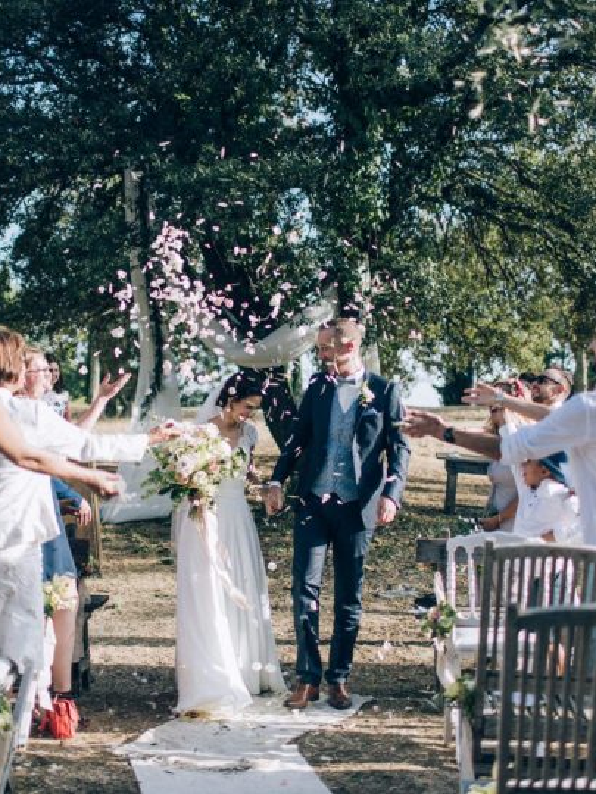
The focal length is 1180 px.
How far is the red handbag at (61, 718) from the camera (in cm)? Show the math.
Edges: (62, 696), (62, 740)
Real size ~ 22.3 cm
Size in pixels = 740 - 696 = 44 px
Depth = focal length * real size / size in pixels = 1180 * 22.3 / 44 = 598.0 cm
